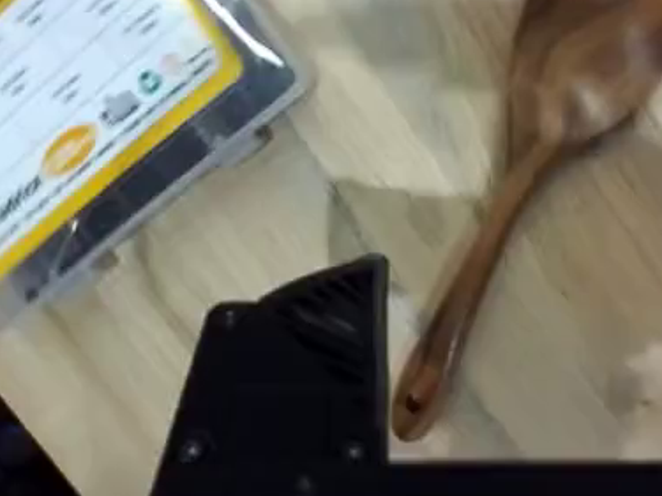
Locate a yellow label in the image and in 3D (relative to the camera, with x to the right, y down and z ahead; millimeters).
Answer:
(41, 90), at (-127, -69, 295)

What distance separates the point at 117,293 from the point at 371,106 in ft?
0.532

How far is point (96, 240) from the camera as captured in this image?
0.304 metres

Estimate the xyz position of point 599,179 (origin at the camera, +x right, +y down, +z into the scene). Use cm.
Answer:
(12.3, -3.2, 28.5)

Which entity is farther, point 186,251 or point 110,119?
point 186,251

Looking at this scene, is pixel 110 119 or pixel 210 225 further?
pixel 210 225

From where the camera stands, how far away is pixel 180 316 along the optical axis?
0.337m

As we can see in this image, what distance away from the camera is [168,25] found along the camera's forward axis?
0.277m

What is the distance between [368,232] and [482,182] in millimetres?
59

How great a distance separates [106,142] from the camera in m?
0.292

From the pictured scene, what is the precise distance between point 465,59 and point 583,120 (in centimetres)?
6.1

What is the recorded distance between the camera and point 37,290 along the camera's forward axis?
316 mm

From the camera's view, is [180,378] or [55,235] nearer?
[55,235]

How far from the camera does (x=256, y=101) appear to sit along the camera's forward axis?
0.905 ft

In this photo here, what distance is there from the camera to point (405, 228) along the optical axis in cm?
30.5

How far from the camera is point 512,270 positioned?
0.298m

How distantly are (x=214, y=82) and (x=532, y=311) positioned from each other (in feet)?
0.582

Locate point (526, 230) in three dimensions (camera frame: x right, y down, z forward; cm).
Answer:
(9.2, -0.8, 29.4)
